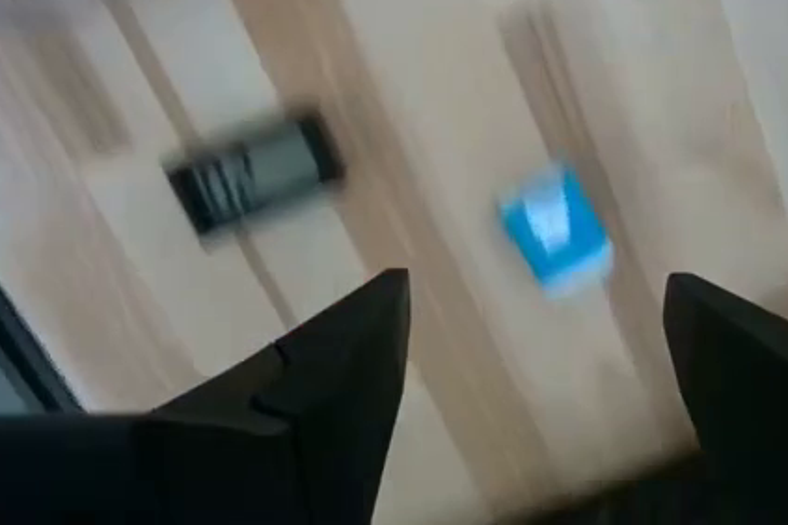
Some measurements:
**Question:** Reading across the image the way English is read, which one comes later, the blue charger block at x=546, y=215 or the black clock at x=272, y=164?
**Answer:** the blue charger block

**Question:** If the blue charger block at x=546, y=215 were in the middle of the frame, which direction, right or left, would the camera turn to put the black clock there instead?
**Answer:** left

